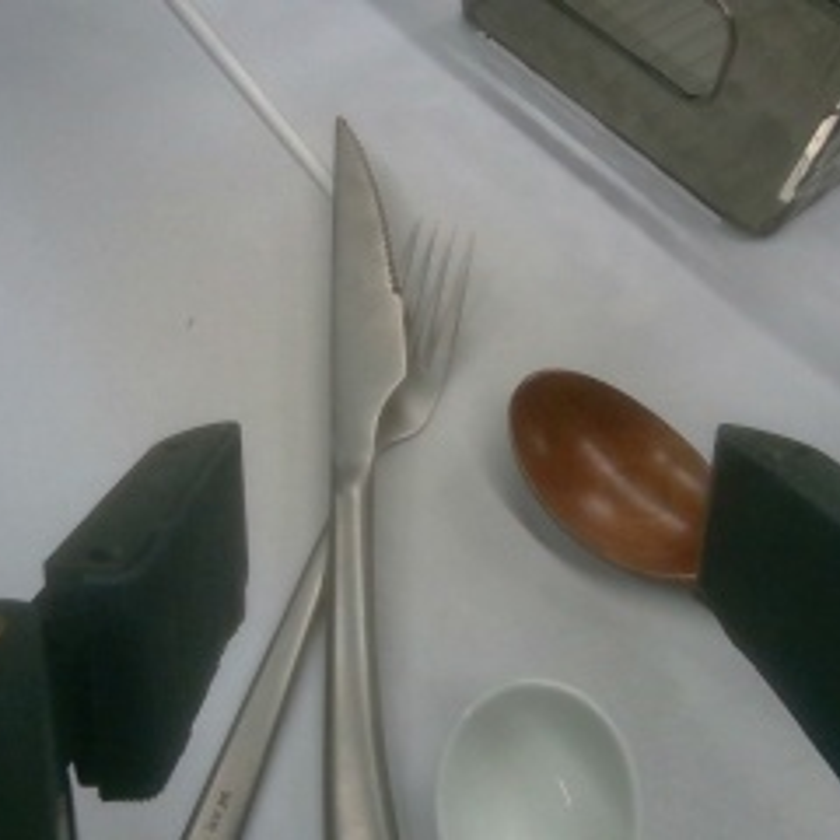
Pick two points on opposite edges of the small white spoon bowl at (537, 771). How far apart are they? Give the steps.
Real span ≈ 3.9 cm
Edge pixels: (442, 759), (628, 759)
Span in the image = 628 - 442 = 186 px
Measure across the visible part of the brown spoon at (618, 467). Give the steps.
Real span ≈ 3.8 cm
Edge pixels: (568, 530), (658, 418)
Span in the image = √((658 - 568)² + (530 - 418)²) = 144 px
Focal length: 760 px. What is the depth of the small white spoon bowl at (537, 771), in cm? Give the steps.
Distance from the camera = focal length · real span / span in the image = 760 · 3.9 / 186 = 15.9 cm
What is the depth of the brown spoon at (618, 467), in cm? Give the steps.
Distance from the camera = focal length · real span / span in the image = 760 · 3.8 / 144 = 20.1 cm
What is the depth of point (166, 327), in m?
0.231
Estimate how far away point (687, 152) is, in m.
0.241
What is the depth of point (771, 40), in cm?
19.6
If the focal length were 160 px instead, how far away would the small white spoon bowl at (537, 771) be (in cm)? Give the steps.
Distance from the camera = focal length · real span / span in the image = 160 · 3.9 / 186 = 3.4 cm
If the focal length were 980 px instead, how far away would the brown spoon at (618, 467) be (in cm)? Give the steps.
Distance from the camera = focal length · real span / span in the image = 980 · 3.8 / 144 = 25.9 cm
